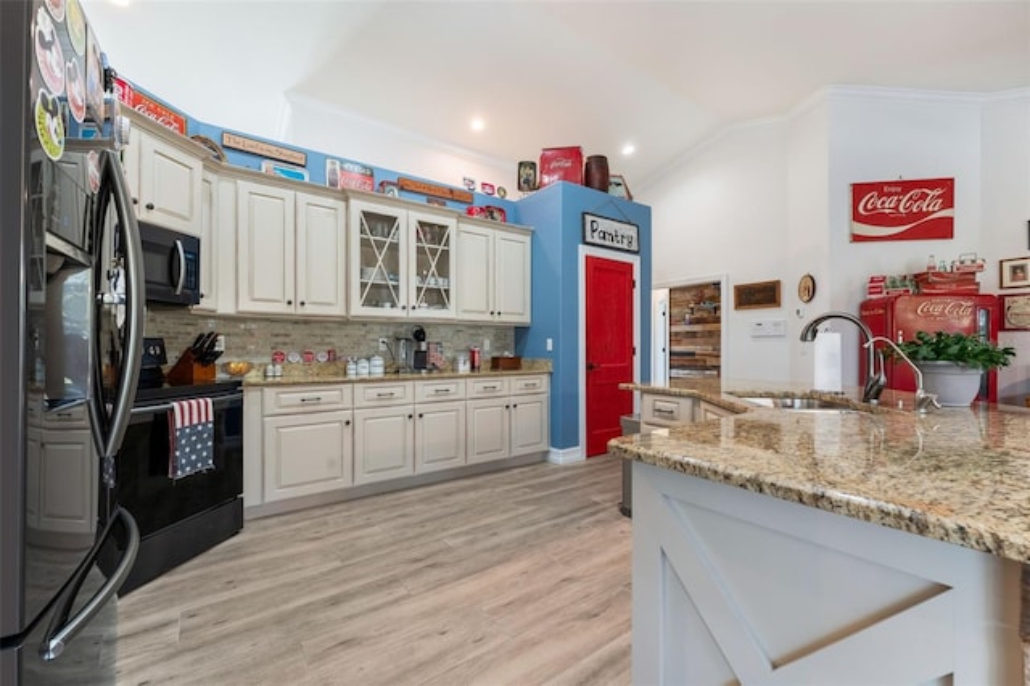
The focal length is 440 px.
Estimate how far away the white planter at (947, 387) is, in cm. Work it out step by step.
Edges: (921, 373), (984, 373)
True size ≈ 23.8 cm
Size in the image = 984 - 921 = 63 px
Depth = focal length · true size / size in the image = 440 · 23.8 / 63 = 166.2 cm
